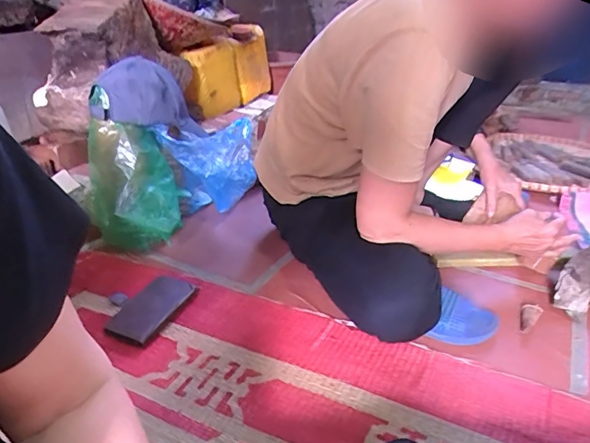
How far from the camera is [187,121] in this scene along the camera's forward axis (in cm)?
91.9

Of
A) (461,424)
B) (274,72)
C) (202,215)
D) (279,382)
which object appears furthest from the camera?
(274,72)

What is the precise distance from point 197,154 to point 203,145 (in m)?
0.022

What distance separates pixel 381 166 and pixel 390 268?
0.483 ft

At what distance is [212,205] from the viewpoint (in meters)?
1.058

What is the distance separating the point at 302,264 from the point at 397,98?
36.5 cm

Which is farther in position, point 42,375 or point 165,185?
point 165,185

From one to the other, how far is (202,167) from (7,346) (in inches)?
27.88

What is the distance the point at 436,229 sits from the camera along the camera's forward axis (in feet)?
2.414

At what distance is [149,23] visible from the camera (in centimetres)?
101.6

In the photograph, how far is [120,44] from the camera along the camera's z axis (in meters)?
0.980

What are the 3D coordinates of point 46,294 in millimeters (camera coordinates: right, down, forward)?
(-140, 41, 264)

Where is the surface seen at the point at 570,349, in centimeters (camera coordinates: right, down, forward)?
(40.7, 19.0, 69.1)

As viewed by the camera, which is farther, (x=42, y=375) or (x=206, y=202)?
(x=206, y=202)

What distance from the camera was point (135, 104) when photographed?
83.5 centimetres

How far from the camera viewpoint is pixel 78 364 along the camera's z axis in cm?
30.9

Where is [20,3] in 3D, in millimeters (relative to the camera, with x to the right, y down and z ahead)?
(-571, -453, 972)

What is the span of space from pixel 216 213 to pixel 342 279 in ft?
1.331

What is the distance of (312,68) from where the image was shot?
2.378 feet

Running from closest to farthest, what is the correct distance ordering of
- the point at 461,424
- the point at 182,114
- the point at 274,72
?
the point at 461,424, the point at 182,114, the point at 274,72

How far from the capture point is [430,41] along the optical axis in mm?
558

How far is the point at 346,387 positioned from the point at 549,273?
19.23 inches

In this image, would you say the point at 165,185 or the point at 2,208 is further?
the point at 165,185
